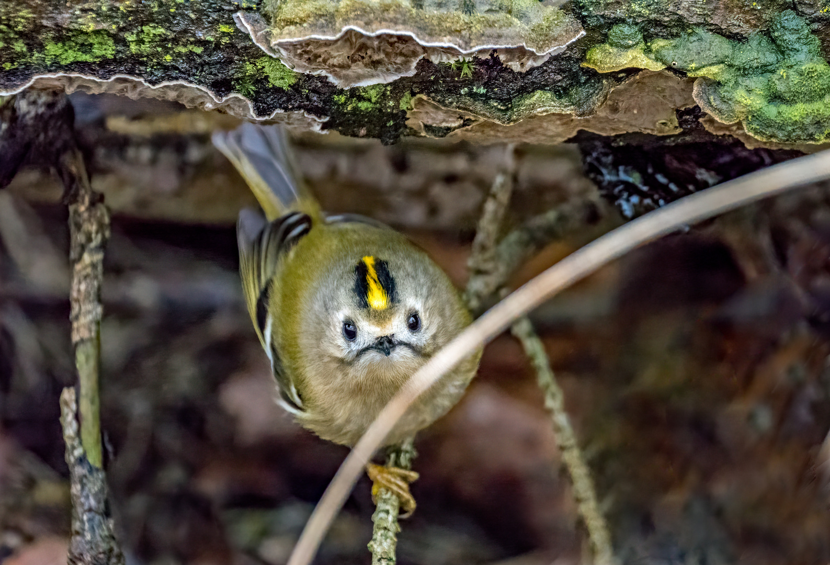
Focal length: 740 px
- nearer item, the surface at (x=158, y=465) vs the goldcrest bird seen at (x=339, y=303): The goldcrest bird seen at (x=339, y=303)
- nearer item, the surface at (x=791, y=7) vs the surface at (x=81, y=240): The surface at (x=791, y=7)
- the thin branch seen at (x=87, y=298) depth value: 0.145m
- distance the goldcrest bird seen at (x=339, y=303) to the thin branch seen at (x=87, y=298): 0.049m
- the surface at (x=791, y=7) to the surface at (x=158, y=465) dist: 0.161m
- the surface at (x=766, y=271) camera depth: 0.150m
